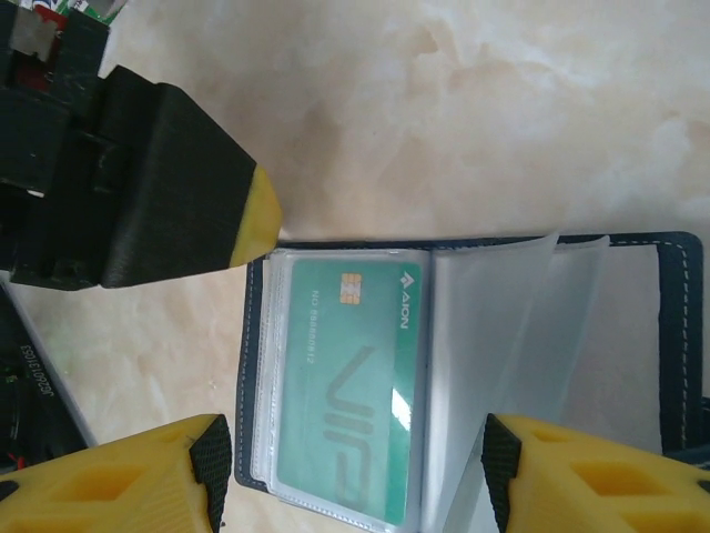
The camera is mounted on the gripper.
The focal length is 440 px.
From the viewpoint of this photo, the open card holder at [679, 333] is 11.9 cm away.
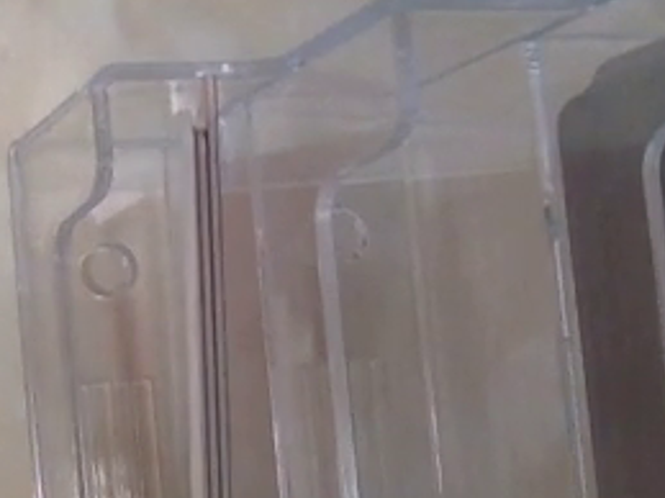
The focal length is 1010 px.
From the viewpoint of this photo, the tray at [448, 347] is 15.7 cm away.
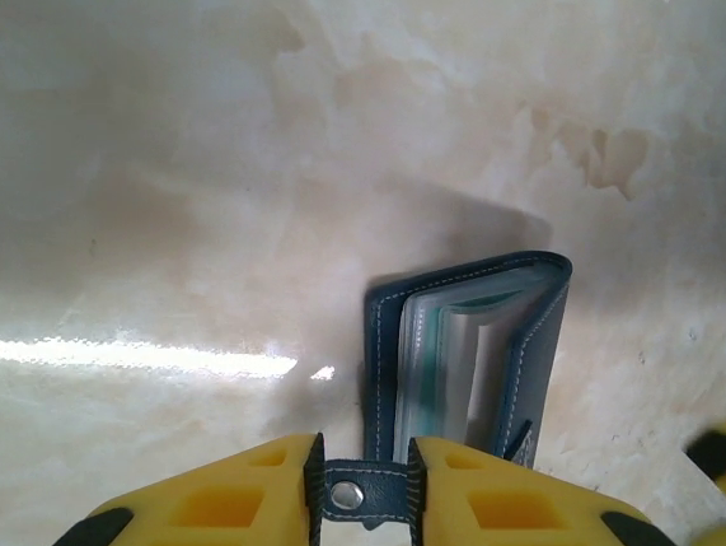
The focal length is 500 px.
From the viewpoint of this photo, the card holder at [467, 363] is 14.6 cm away.
